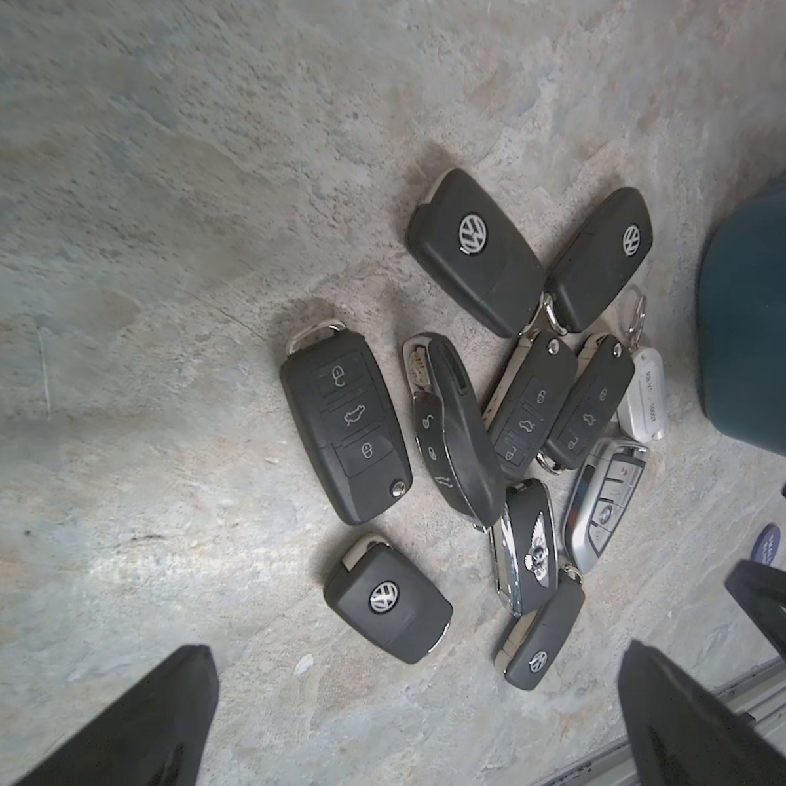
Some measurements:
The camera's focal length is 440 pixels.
Prompt: With the gripper opened to 1.8 inches, will the black car key at (329, 372) fit between the fingers? Write 1 for yes and 0 for no.
Response: 1

Prompt: Before I go further, how long is the black car key at (329, 372) (inches)? A rough figure will do.
Response: roughly 3 inches

